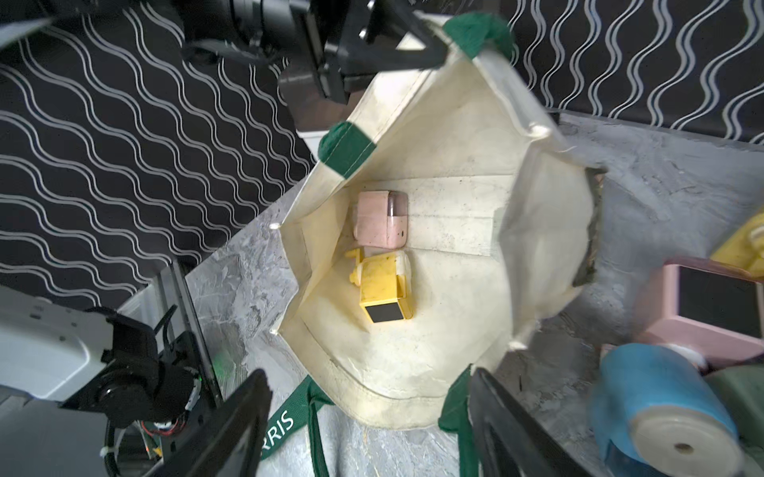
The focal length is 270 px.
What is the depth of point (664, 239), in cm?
31.8
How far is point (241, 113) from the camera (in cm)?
53.7
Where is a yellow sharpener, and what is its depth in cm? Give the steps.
Pixel: (380, 275)
Edges: (358, 286), (410, 280)
Size in the image = √((410 - 358)² + (286 - 280)²) = 52 px
True size ≈ 6.6 cm
Distance = focal length × true size / size in the image = 270 × 6.6 / 52 = 34.3 cm
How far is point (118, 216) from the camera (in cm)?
48.2
